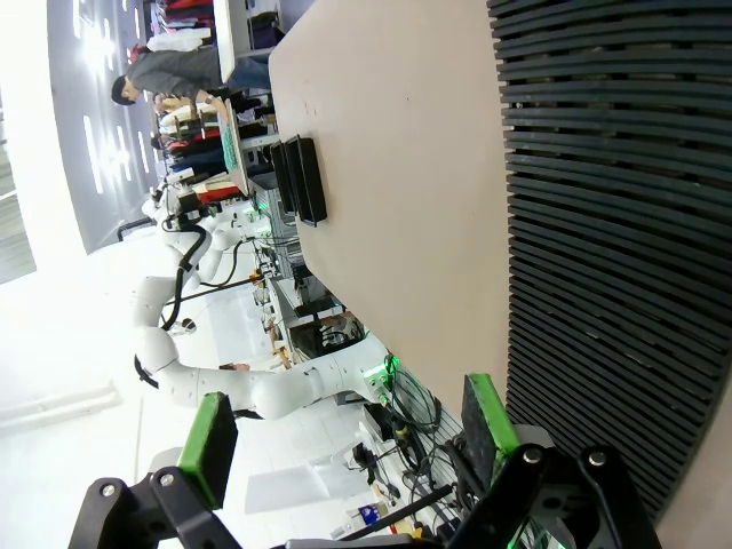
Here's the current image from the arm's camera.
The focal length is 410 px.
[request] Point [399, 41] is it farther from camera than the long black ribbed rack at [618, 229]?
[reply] yes
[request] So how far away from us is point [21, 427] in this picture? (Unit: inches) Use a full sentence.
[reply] The camera is separated from point [21, 427] by 128.2 inches.
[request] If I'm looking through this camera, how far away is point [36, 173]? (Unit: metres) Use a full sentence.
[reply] Point [36, 173] has a depth from the camera of 2.926 metres.
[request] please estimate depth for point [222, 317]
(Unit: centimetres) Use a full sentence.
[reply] From where the picture was taken, point [222, 317] is about 282.2 centimetres away.
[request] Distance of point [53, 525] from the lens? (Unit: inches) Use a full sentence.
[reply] From the viewpoint of this photo, point [53, 525] is 91.1 inches away.
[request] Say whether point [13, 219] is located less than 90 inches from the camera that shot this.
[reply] no
